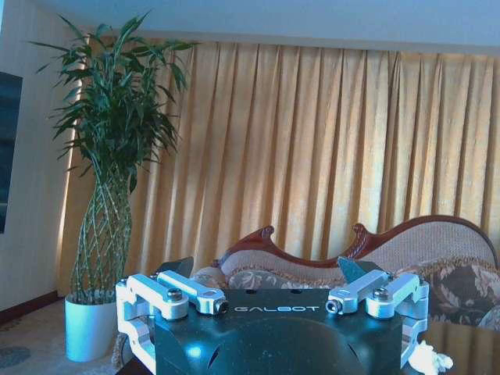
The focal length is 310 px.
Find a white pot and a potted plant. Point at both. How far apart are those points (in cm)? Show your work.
White pot: pixel (91, 323), depth ≈ 180.7 cm
Potted plant: pixel (120, 125), depth ≈ 186.1 cm
Difference across the image ≈ 119.5 cm
Depth difference = 186.1 − 180.7 = 5.4 cm
Distance = √(difference across the image² + depth difference²) = √(119.5² + 5.4²) = 119.6 cm
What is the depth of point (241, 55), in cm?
259.3
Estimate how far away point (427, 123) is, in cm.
243.7
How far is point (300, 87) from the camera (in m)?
2.531
